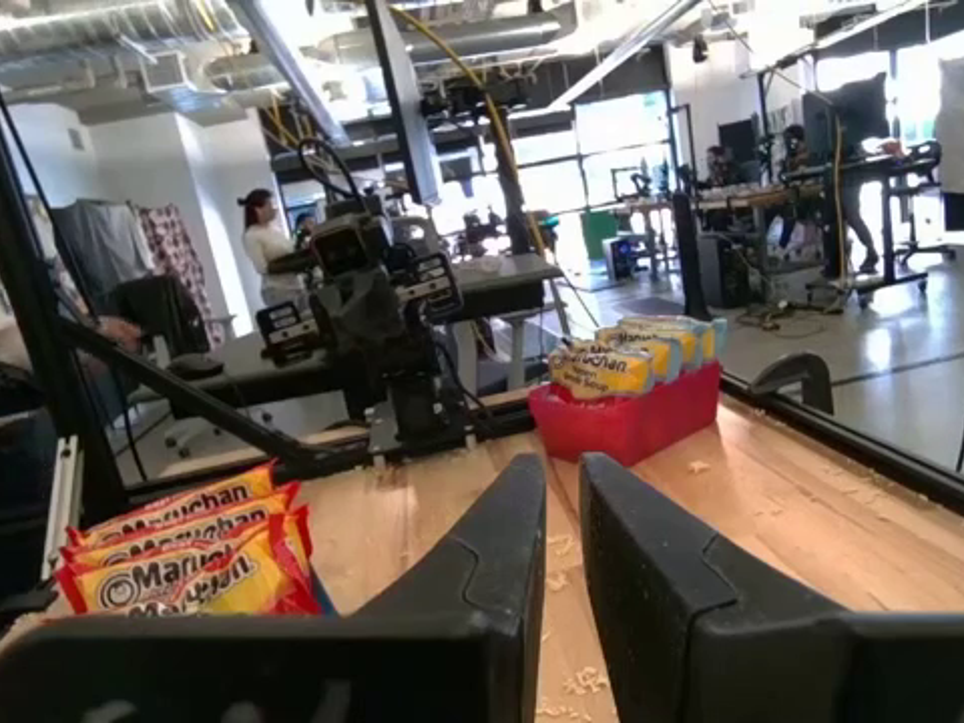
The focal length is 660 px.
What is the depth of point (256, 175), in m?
5.027
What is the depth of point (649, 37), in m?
5.064
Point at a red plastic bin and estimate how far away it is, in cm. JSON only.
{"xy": [627, 430], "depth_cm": 61.4}
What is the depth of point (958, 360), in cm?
311.5
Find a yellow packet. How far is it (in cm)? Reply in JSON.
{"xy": [601, 372], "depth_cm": 63.3}
